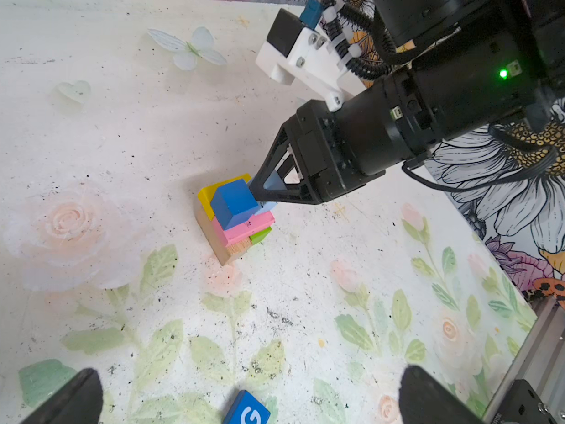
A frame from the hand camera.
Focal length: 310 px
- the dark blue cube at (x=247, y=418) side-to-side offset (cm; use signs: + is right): -0.3
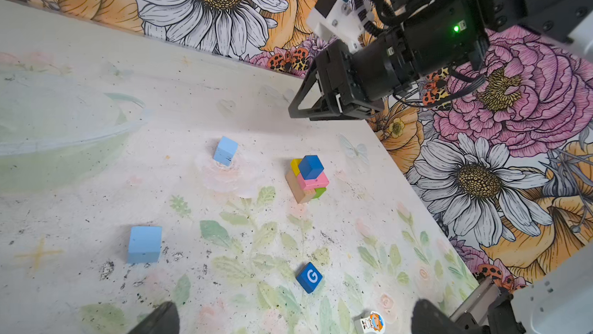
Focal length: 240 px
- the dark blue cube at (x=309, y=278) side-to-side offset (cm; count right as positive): +2.1
